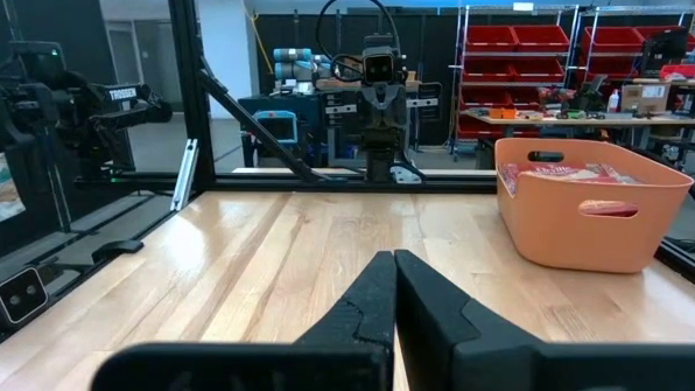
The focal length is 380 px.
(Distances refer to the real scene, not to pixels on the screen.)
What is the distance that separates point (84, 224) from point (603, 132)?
13.125 ft

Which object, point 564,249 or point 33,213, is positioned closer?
point 564,249

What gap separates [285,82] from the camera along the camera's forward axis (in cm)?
274.2

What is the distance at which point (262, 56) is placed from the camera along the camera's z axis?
15.486ft

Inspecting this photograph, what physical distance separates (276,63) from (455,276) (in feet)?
8.339

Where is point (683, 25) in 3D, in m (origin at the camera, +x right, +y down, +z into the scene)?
(3.394, -1.717, 3.740)

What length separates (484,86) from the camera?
3.920 m

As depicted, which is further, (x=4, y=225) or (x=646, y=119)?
(x=646, y=119)

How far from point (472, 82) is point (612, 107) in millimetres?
1299

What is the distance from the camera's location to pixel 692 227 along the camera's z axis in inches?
98.44

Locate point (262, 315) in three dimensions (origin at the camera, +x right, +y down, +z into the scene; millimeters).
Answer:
(-86, 123, 384)

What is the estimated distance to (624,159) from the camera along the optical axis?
1.807ft

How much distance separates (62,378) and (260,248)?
0.259 m

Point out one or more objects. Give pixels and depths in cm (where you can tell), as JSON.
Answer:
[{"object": "red flat popcorn packets", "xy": [557, 173]}, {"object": "dark machine housing", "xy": [117, 98]}, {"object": "orange plastic tub", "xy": [585, 227], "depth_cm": 42.2}]

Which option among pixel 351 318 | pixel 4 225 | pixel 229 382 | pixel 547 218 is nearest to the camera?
pixel 229 382

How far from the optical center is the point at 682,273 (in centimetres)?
44.2

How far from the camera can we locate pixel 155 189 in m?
0.783

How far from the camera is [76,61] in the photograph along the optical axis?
8.565 feet
